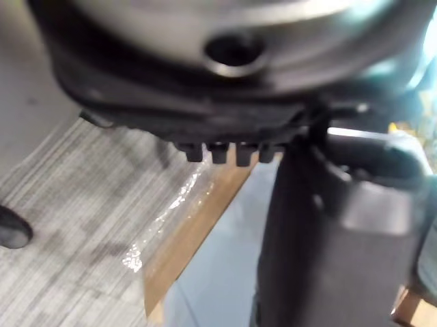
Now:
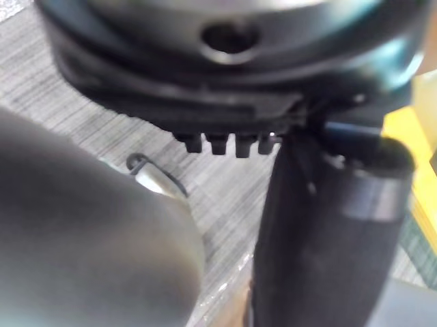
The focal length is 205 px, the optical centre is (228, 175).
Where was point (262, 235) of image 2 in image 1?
on the gripper
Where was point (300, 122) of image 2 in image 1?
on the gripper
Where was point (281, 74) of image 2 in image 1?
moved
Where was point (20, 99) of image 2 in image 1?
out of view
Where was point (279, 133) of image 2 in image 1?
on the gripper
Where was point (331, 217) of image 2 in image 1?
moved
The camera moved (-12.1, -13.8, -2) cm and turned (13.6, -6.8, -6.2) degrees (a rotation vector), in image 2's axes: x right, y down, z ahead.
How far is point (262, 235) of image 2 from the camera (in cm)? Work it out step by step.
Same point in image 1: it moves with the camera, so can't triangulate
Estimated depth ≈ 6.8 cm
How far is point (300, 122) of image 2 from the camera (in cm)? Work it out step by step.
Same point in image 1: it moves with the camera, so can't triangulate
Estimated depth ≈ 5.6 cm
